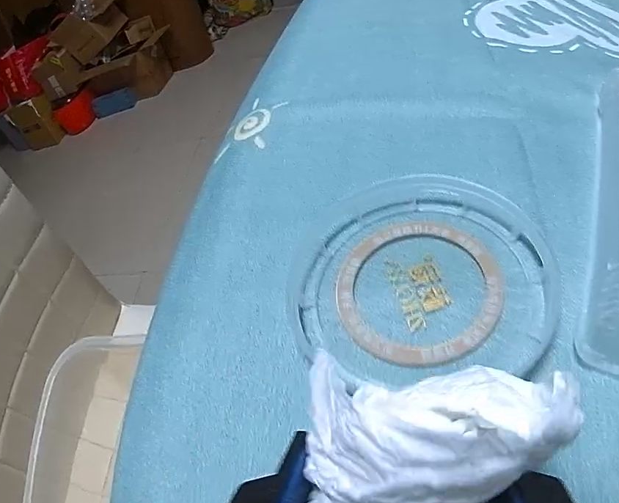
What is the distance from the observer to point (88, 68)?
183.7 centimetres

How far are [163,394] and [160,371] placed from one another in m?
0.010

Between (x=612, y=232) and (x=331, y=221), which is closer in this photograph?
(x=612, y=232)

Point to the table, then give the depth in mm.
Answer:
[400,121], 209 mm

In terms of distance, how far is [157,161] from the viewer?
1.613 m

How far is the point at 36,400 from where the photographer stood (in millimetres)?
437

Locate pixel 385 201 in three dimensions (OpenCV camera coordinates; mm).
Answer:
(30, -20, 178)

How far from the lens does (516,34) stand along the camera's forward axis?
9.82 inches

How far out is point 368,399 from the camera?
92 mm

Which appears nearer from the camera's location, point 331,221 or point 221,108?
point 331,221

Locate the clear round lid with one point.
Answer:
[422,297]

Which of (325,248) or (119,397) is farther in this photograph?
(119,397)

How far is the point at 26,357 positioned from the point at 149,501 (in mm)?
406

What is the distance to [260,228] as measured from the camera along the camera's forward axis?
18.5cm

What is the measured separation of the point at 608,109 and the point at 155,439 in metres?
0.242

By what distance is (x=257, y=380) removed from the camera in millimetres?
144

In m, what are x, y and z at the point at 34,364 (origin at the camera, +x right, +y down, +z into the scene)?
(-0.325, 0.110, 0.439)

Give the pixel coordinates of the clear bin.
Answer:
(56, 414)

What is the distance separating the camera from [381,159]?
7.64 inches

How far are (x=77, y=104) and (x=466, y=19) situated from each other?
2111 millimetres
